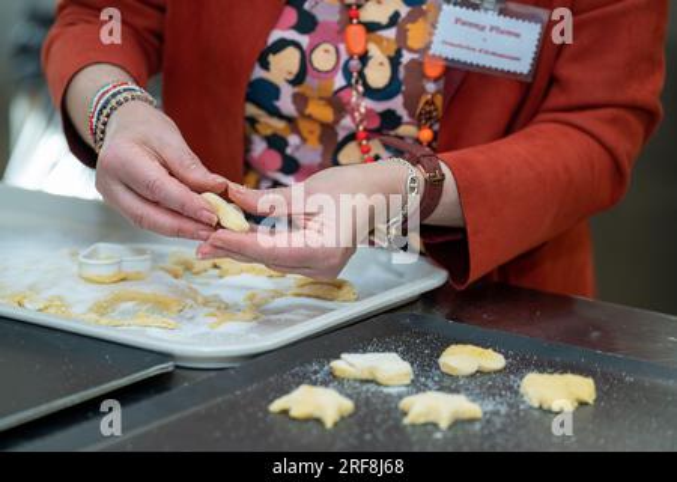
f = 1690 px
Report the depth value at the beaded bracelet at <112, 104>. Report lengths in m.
1.402 m.
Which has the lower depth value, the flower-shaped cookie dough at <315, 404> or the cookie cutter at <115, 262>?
Looks like the flower-shaped cookie dough.
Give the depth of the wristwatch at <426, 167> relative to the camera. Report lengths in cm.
Looks like 133.6 cm.
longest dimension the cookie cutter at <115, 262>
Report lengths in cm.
Best guess, 5.9 cm.
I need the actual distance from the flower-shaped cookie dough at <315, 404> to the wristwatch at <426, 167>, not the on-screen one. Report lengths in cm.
Approximately 32.7 cm.
